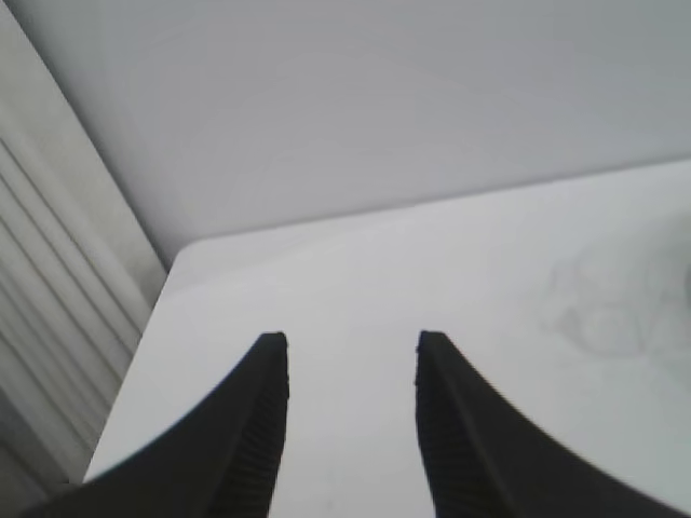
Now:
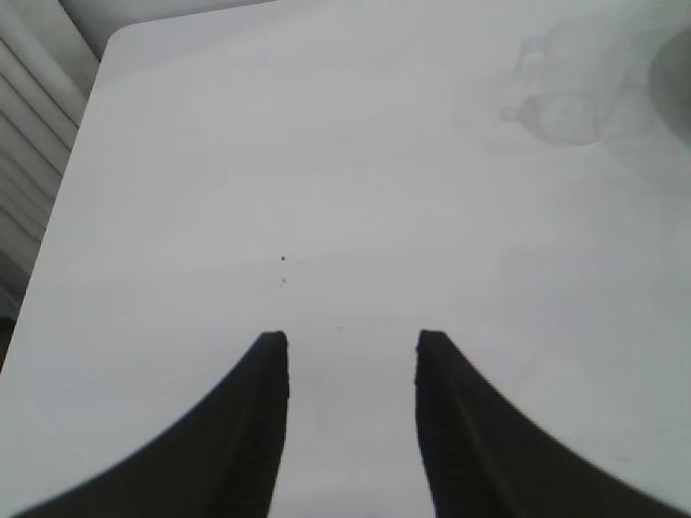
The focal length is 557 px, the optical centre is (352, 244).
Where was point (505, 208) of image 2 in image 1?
[560, 422]
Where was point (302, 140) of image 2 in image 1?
[351, 348]
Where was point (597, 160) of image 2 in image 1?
[650, 370]
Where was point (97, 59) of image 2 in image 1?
[166, 270]
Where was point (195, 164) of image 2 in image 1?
hidden
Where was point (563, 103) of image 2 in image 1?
[605, 310]
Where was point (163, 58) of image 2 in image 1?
[224, 270]
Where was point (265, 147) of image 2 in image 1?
[315, 354]
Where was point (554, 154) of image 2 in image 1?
[604, 364]
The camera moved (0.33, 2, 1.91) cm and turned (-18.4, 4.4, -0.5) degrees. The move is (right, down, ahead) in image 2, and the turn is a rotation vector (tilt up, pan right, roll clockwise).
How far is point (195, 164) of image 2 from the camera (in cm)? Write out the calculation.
In image 1: hidden, so can't triangulate
Estimated depth: about 48.6 cm
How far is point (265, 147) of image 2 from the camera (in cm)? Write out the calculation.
In image 1: (315, 354)
Lens distortion: small
Corrected for the turn = (315, 354) rotated by (18.4, -4.4, 0.5) degrees = (272, 173)
Disparity in y = 173 - 147 = 26 px
Pixels from centre = 173 - 244 = -71 px
Depth = (focal length * move down - pixels from centre * move ahead) / disparity = (557 * 2 - (-71) * 1.91) / 26 = (1114 - (-135.61)) / 26 = 1249.61 / 26 = 48.1 cm
